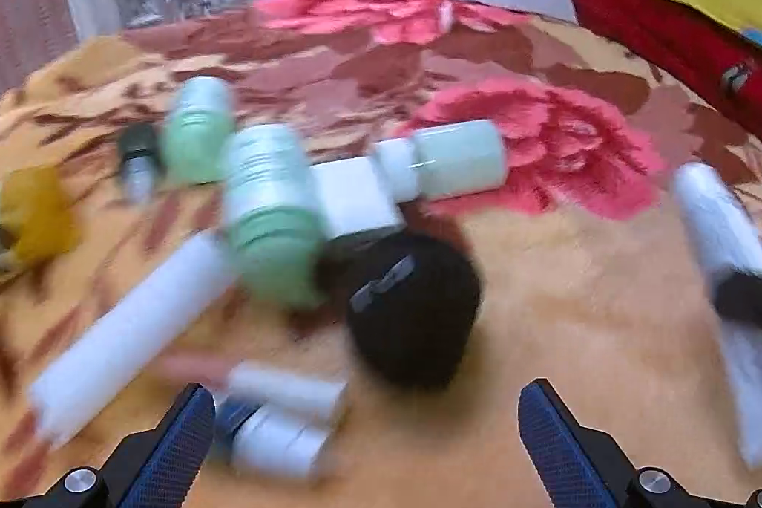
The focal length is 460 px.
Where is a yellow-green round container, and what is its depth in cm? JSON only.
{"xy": [17, 218], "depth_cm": 19.7}
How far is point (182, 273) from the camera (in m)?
0.188
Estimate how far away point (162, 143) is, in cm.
27.8
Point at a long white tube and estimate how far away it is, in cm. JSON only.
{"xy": [136, 338], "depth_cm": 17.3}
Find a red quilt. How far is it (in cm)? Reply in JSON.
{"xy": [737, 85], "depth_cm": 31.2}
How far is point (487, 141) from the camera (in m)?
0.238
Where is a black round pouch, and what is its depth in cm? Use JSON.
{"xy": [415, 309], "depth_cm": 16.1}
